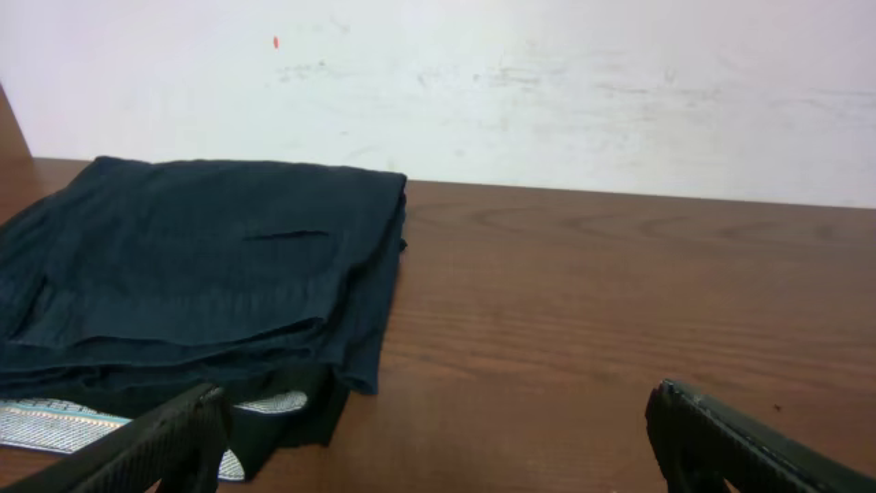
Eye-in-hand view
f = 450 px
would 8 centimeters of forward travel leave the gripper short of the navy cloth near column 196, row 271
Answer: yes
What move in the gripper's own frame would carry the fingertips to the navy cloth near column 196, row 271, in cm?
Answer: 17.1 centimeters left; 8.0 centimeters down; 20.0 centimeters forward
